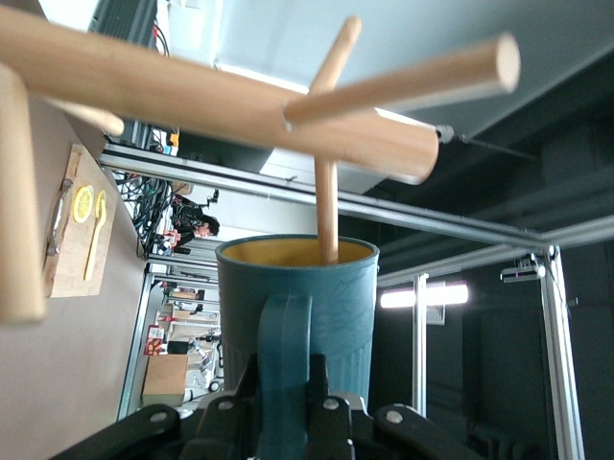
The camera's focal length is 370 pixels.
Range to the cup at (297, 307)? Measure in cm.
The z-distance from the camera to the cup at (297, 307) is 14.1 centimetres.
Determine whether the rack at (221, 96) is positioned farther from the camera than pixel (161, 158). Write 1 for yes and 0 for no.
0
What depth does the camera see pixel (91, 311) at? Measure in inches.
Seen from the camera, pixel (91, 311) lies at a depth of 34.2 inches.
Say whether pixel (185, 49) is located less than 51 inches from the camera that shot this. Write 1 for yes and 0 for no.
0
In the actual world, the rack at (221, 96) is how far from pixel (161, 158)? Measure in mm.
The vector from the rack at (221, 96) to pixel (161, 158) has a length of 649 millimetres.
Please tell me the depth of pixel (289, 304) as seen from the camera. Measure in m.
The camera is separated from pixel (289, 304) by 0.142 metres.
